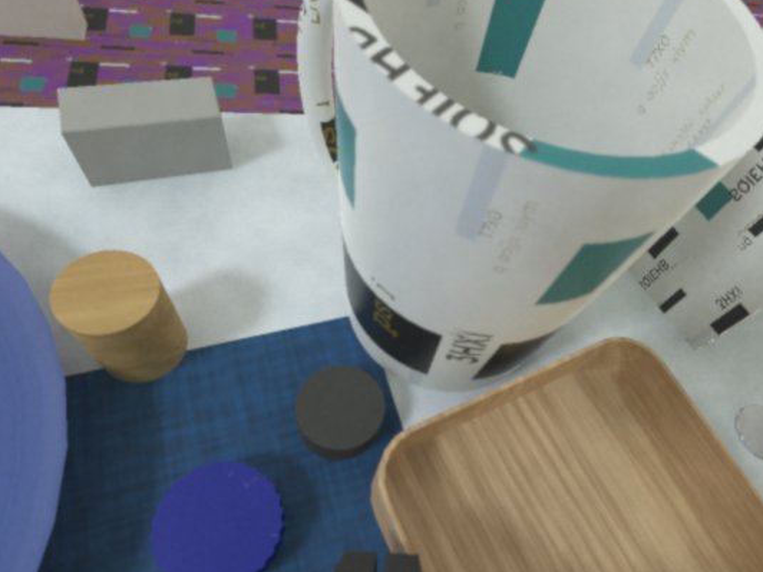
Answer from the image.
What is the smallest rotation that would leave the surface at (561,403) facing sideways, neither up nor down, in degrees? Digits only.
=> 90
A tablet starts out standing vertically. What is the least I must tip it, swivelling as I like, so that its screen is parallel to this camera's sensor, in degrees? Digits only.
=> 58
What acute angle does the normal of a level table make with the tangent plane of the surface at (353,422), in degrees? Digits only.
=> 90
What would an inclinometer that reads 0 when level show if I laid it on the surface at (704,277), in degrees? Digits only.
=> 90
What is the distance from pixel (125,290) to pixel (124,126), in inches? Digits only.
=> 2.9
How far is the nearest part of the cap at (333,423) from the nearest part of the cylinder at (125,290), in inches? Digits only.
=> 1.7
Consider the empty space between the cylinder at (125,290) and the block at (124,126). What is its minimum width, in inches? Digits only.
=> 2.3
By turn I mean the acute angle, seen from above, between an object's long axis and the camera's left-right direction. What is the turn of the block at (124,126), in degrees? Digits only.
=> 17
